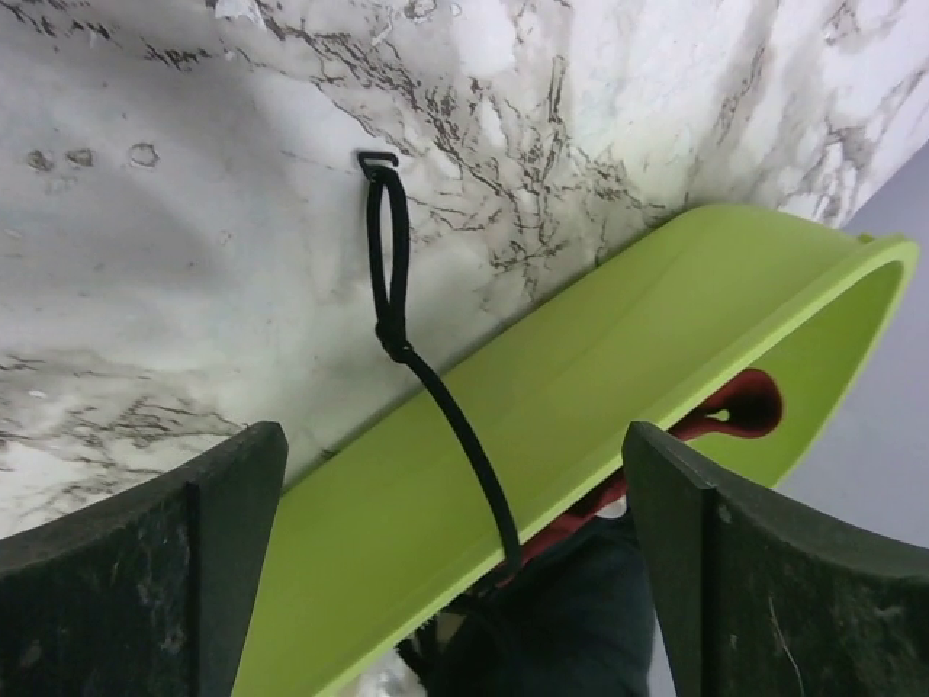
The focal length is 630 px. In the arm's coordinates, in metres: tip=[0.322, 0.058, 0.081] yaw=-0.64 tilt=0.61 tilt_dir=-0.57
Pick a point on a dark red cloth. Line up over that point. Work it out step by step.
Dark red cloth: pixel (745, 398)
Where the gripper would land: (324, 277)
Offset right in the picture ≈ 0.161 m
Offset up in the picture ≈ -0.109 m
Picture right, in the arm's axes = (cos(yaw), sin(yaw)) = (cos(-0.64), sin(-0.64)) = (0.802, -0.597)
Picture up, in the arm's axes = (-sin(yaw), cos(yaw)) = (0.597, 0.802)
Move = offset right × picture right + offset up × picture up = 0.161 × (0.802, -0.597) + (-0.109) × (0.597, 0.802) = (0.064, -0.184) m
New position = tip + move = (0.322, 0.058) + (0.064, -0.184) = (0.386, -0.126) m
Distance to move = √(0.064² + (-0.184)²) = 0.195 m
Lined up to begin with (within 0.02 m)? 0.195 ≥ 0.02, so no
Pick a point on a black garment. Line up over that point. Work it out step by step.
Black garment: pixel (566, 646)
Where the gripper would land: (324, 277)
Offset right in the picture ≈ 0.034 m
Offset up in the picture ≈ -0.153 m
Picture right, in the arm's axes = (cos(yaw), sin(yaw)) = (cos(-0.64), sin(-0.64)) = (0.802, -0.597)
Picture up, in the arm's axes = (-sin(yaw), cos(yaw)) = (0.597, 0.802)
Move = offset right × picture right + offset up × picture up = 0.034 × (0.802, -0.597) + (-0.153) × (0.597, 0.802) = (-0.064, -0.143) m
New position = tip + move = (0.322, 0.058) + (-0.064, -0.143) = (0.258, -0.085) m
Distance to move = √((-0.064)² + (-0.143)²) = 0.157 m
Lined up to begin with (within 0.02 m)? 0.157 ≥ 0.02, so no
